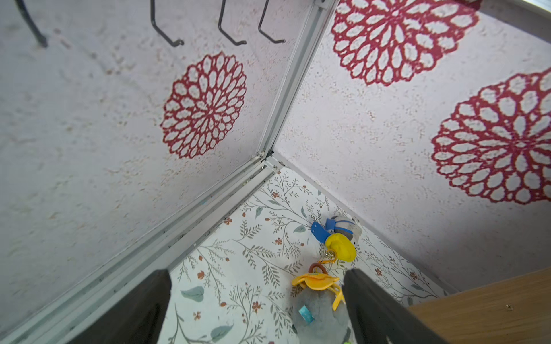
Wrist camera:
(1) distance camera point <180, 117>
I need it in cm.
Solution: 26.4cm.
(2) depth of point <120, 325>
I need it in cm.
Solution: 6.1cm.
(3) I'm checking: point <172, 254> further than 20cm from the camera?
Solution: Yes.
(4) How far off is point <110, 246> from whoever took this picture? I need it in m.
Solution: 0.300m.
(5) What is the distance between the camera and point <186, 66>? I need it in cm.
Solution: 22.4cm.
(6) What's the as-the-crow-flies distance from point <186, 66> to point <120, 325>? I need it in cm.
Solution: 23.3cm.
